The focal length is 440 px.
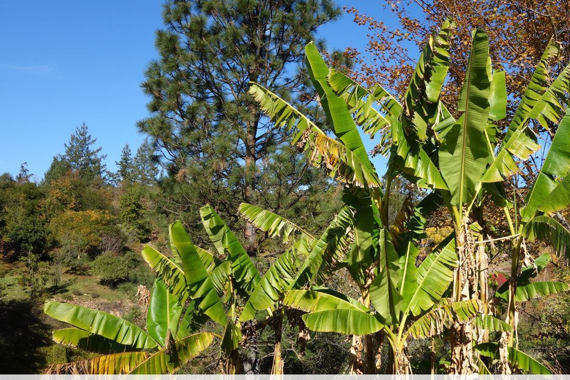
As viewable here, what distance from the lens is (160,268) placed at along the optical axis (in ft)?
18.5

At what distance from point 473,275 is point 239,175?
21.6ft

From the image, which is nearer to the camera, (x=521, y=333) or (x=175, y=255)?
(x=175, y=255)

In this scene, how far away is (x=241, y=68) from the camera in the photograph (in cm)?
1156

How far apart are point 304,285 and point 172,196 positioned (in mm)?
6738

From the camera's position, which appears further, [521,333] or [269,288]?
[521,333]

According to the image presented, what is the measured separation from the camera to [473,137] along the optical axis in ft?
16.2

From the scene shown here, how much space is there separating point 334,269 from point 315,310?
988mm

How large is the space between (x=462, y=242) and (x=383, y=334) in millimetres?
1489

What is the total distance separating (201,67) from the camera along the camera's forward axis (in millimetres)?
11528

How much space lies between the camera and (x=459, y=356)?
5063 mm

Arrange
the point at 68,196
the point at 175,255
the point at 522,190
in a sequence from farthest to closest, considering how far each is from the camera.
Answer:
the point at 68,196, the point at 522,190, the point at 175,255

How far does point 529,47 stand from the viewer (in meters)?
8.70

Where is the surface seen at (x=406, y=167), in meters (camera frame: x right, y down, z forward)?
(1.41, -0.26, 5.08)

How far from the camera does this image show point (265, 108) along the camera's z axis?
574cm

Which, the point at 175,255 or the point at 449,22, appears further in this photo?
the point at 175,255

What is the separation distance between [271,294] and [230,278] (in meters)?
0.88

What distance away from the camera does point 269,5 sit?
39.1 feet

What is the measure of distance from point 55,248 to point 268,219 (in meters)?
24.6

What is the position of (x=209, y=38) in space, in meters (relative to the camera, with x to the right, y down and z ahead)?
(-1.96, -3.94, 11.31)

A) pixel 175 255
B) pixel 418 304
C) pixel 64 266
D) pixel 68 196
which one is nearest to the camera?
pixel 418 304

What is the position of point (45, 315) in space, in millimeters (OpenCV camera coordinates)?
(-10277, 5408, 18480)

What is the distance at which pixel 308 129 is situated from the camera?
16.9ft
